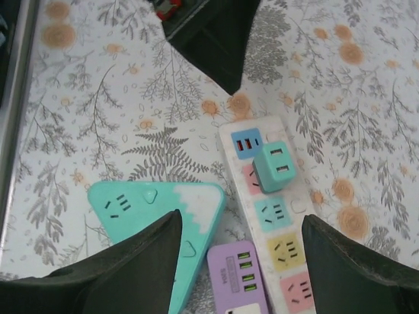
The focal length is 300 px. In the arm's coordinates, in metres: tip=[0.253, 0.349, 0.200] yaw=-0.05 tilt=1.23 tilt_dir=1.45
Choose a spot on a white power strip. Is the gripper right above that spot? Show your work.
White power strip: at (297, 201)
Spot straight below the gripper: (212, 256)
Gap right in the image ≈ 0.090 m
Gap up in the image ≈ 0.061 m
Image right, in the arm's axes = (cos(yaw), sin(yaw)) = (cos(-0.05), sin(-0.05)) = (0.999, -0.050)
Image up, in the arm's axes = (-sin(yaw), cos(yaw)) = (0.050, 0.999)
Move = gap right * image right + gap up * image up = 0.090 * (0.999, -0.050) + 0.061 * (0.050, 0.999) = (0.093, 0.056) m
New position = tip + move = (0.253, 0.349) + (0.093, 0.056) = (0.346, 0.405) m
Distance to move = sqrt(0.093^2 + 0.056^2) = 0.109 m
Lined up (within 0.02 m)? 0.109 >= 0.02, so no
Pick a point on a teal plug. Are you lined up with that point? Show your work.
Teal plug: at (272, 167)
Spot straight below the gripper: (212, 256)
Gap right in the image ≈ 0.049 m
Gap up in the image ≈ 0.079 m
Image right, in the arm's axes = (cos(yaw), sin(yaw)) = (cos(-0.05), sin(-0.05)) = (0.999, -0.050)
Image up, in the arm's axes = (-sin(yaw), cos(yaw)) = (0.050, 0.999)
Move = gap right * image right + gap up * image up = 0.049 * (0.999, -0.050) + 0.079 * (0.050, 0.999) = (0.053, 0.076) m
New position = tip + move = (0.253, 0.349) + (0.053, 0.076) = (0.306, 0.425) m
Distance to move = sqrt(0.053^2 + 0.076^2) = 0.093 m
Lined up (within 0.02 m)? 0.093 >= 0.02, so no
